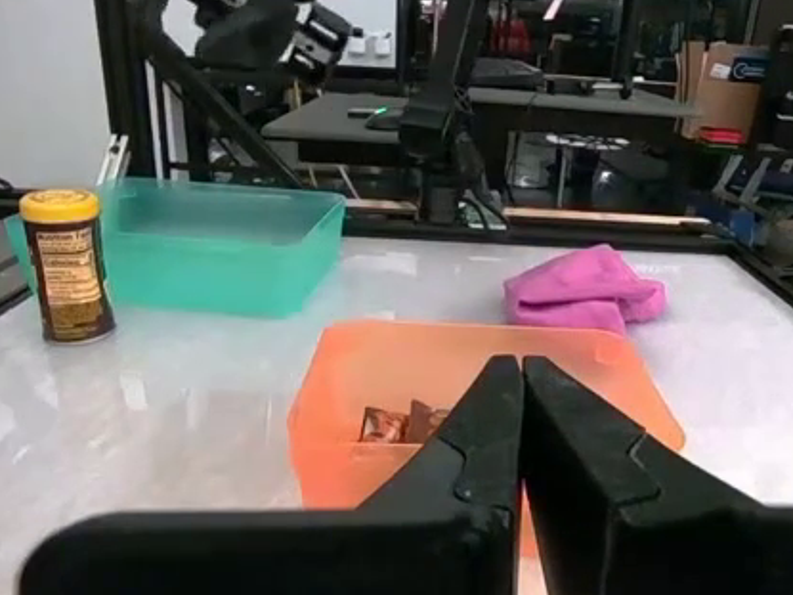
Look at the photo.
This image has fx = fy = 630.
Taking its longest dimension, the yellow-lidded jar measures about 4.4 in.
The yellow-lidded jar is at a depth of 16.2 in.
